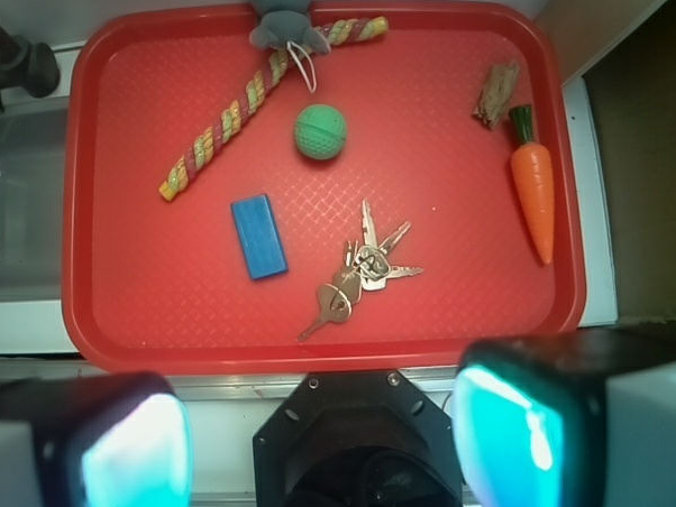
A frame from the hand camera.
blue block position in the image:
<258, 237>
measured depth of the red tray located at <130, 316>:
0.299m
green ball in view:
yes
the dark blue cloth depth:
no dark blue cloth visible
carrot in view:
yes
